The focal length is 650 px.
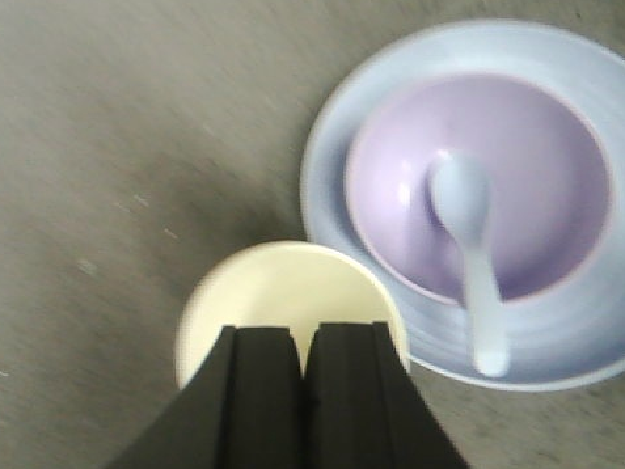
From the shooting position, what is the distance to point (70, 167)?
1.543 feet

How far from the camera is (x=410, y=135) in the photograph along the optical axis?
1.279 ft

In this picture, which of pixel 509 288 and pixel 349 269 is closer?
pixel 349 269

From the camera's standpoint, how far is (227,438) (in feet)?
0.279

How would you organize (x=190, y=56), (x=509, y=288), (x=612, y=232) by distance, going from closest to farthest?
(x=509, y=288)
(x=612, y=232)
(x=190, y=56)

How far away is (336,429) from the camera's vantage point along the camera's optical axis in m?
0.087

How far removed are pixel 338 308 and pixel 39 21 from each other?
400 millimetres

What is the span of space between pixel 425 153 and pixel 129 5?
28.6cm

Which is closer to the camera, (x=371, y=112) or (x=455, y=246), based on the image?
(x=455, y=246)

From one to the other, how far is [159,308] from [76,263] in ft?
0.231

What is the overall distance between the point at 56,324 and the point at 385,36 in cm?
30.2

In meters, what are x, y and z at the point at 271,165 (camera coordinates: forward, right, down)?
(0.439, -0.028, -0.047)

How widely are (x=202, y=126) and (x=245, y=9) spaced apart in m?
0.108

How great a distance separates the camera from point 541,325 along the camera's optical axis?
0.363m

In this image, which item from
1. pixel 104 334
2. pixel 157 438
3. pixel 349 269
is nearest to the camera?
pixel 157 438

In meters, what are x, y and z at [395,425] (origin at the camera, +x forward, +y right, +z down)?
(0.087, 0.011, 0.025)

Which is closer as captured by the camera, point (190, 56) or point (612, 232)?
point (612, 232)

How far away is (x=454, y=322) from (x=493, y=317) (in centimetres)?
6.9

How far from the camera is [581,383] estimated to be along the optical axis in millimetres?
333

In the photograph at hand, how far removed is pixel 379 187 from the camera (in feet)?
1.250

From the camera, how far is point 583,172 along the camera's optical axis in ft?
1.157

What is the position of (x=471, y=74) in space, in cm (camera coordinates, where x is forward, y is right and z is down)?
(36.8, 9.0, -9.1)

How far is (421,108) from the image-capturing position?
0.380 meters
